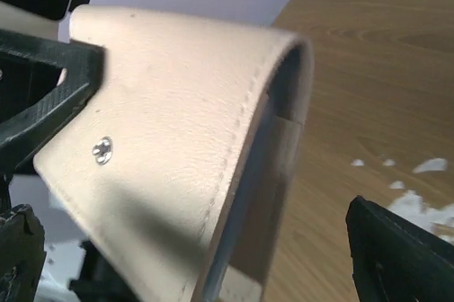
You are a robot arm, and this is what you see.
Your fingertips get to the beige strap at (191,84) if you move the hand 0.1 cm left, 3.7 cm up and 1.1 cm forward.
